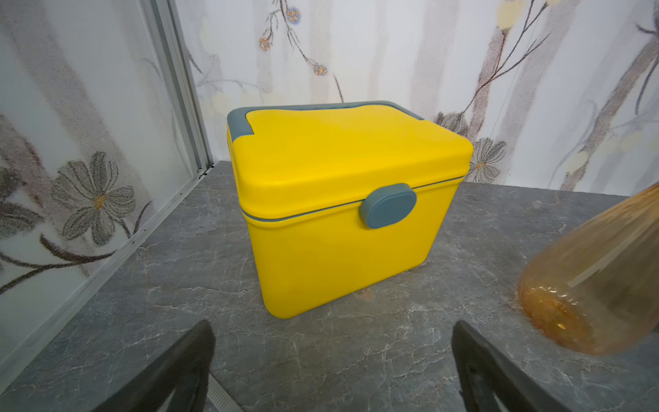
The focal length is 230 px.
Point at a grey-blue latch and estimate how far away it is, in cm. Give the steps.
Location: (388, 205)
Edges: (359, 214), (416, 196)
Size in the image = sqrt((416 - 359)^2 + (214 - 196)^2) = 60 px
Real size ≈ 4.6 cm
Depth = focal length * real size / size in the image = 230 * 4.6 / 60 = 17.6 cm
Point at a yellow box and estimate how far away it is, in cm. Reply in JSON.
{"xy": [348, 173], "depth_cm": 14.6}
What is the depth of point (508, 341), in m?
0.221
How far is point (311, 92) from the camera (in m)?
0.413
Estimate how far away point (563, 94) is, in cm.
41.2
